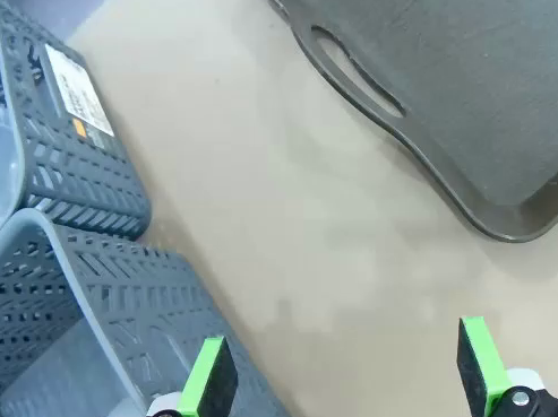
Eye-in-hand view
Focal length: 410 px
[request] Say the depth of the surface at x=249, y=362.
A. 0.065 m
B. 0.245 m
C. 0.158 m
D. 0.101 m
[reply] B
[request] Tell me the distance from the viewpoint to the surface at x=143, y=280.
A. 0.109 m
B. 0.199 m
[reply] B
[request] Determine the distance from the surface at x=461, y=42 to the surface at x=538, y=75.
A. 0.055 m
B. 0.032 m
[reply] A
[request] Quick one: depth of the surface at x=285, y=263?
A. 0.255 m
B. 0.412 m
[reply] A
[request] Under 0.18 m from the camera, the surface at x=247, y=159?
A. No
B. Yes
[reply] A
